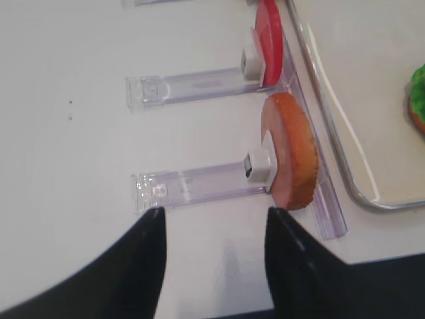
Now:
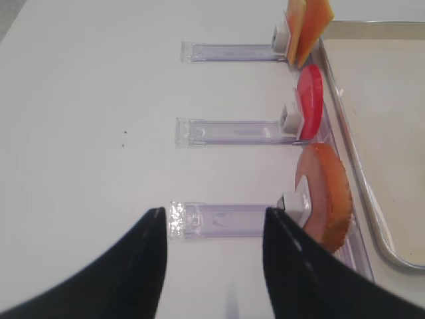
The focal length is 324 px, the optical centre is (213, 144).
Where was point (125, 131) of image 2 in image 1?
[70, 101]
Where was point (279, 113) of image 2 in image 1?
[239, 58]
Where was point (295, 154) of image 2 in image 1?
[259, 103]
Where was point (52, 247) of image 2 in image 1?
[10, 241]
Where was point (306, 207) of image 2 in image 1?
[272, 165]
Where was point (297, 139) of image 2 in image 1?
[261, 86]
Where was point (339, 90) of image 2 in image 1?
[302, 22]
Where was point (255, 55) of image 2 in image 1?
out of view
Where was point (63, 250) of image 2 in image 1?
[22, 242]
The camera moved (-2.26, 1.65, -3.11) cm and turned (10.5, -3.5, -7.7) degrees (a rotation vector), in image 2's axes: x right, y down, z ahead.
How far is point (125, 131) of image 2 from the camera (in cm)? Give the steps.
Same point in image 1: (70, 101)
Lens distortion: small
Corrected for the turn = (70, 101) rotated by (-10.5, 3.5, 7.7) degrees = (97, 144)
Shift in x = 97 - 125 = -28 px
Pixels from centre = 97 - 213 = -116 px
Depth = (focal length · move right - pixels from centre · move ahead) / shift = (324 · (-2.26) - (-116) · (-3.11)) / (-28) = (-732.24 - 360.76) / (-28) = -1093 / (-28) = 39.0 cm
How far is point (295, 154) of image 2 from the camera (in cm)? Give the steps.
Same point in image 1: (259, 103)
Lens distortion: small
Corrected for the turn = (259, 103) rotated by (-10.5, 3.5, 7.7) degrees = (280, 170)
Shift in y = 170 - 154 = 16 px
Pixels from centre = 170 - 144 = 26 px
Depth = (focal length · move down - pixels from centre · move ahead) / shift = (324 · 1.65 - 26 · (-3.11)) / 16 = (534.6 - (-80.86)) / 16 = 615.46 / 16 = 38.5 cm
